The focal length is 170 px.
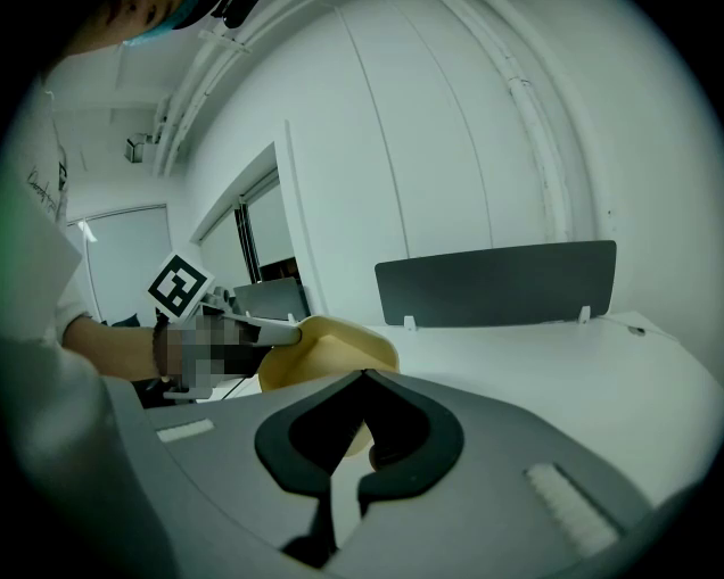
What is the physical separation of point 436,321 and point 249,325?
53.0cm

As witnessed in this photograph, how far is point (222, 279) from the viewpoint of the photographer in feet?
5.673

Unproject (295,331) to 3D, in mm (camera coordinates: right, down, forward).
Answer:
(-87, 55, 214)

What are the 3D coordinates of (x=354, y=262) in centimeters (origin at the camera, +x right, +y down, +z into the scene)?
(-3.2, -11.9, 73.9)

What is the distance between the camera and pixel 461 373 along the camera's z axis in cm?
34.9

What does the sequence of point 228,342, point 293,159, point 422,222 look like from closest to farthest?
1. point 228,342
2. point 422,222
3. point 293,159

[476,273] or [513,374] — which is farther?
[476,273]

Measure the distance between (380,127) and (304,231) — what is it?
1.853 feet

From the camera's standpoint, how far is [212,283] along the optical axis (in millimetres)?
154

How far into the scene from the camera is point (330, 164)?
0.648 metres

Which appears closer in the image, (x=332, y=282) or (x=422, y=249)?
(x=422, y=249)

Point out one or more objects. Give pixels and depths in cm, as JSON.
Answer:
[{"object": "container", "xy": [321, 347], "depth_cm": 23.6}]

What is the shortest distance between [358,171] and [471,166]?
42.4cm

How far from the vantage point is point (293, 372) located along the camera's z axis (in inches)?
8.41

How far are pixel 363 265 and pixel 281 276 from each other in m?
0.812

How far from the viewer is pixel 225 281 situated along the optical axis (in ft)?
5.548

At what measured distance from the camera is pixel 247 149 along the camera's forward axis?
82.5 centimetres

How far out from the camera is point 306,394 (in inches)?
2.97
